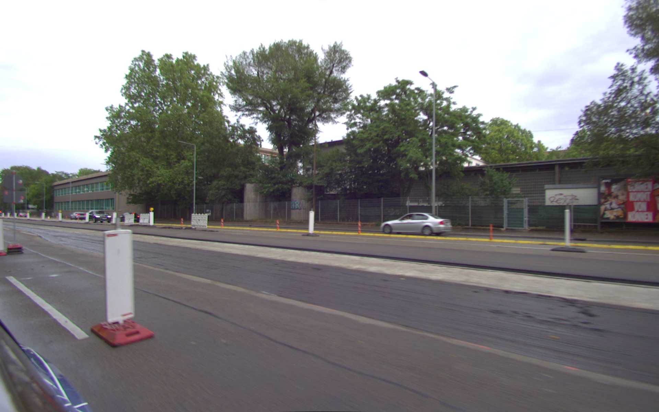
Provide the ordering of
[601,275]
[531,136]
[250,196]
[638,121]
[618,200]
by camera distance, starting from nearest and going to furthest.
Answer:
[601,275]
[638,121]
[618,200]
[250,196]
[531,136]

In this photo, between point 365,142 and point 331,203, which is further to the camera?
point 331,203

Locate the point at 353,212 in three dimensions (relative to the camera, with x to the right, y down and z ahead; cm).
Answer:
(309, 83, 3724)

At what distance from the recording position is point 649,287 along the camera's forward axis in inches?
239

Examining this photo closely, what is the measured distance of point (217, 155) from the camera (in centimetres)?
5750

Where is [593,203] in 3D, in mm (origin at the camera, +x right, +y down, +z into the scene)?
(16498, -72, 20967)

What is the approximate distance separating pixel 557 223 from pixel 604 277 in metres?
18.0

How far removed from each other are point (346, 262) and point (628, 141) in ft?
56.8

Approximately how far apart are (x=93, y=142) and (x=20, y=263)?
148 ft

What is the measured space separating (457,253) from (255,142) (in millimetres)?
44166

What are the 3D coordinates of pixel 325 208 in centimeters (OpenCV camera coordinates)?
(15, 39, 3712)

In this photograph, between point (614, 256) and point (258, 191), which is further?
point (258, 191)

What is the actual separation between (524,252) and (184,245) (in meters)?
14.0

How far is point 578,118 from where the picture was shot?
736 inches

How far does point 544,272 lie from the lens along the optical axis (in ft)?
24.1

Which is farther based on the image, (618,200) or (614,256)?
(618,200)

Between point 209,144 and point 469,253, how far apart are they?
4766 centimetres

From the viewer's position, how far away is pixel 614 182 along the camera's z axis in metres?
20.0

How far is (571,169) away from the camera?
30415 mm

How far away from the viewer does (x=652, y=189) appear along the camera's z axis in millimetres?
18867

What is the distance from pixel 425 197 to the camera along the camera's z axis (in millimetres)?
39312

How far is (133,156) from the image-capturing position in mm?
51441

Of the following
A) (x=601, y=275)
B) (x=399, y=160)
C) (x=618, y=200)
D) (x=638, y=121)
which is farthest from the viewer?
(x=399, y=160)
